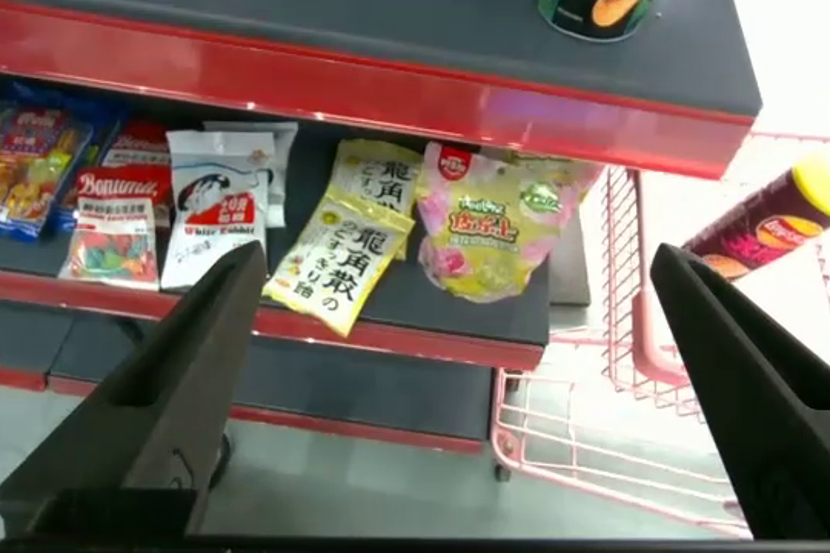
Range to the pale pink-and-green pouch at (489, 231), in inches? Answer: 23.0 in.
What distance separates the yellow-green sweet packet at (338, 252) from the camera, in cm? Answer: 67.0 cm.
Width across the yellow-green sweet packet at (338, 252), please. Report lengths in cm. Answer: 12.3 cm.
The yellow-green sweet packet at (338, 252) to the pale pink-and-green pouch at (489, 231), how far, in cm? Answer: 20.7 cm.
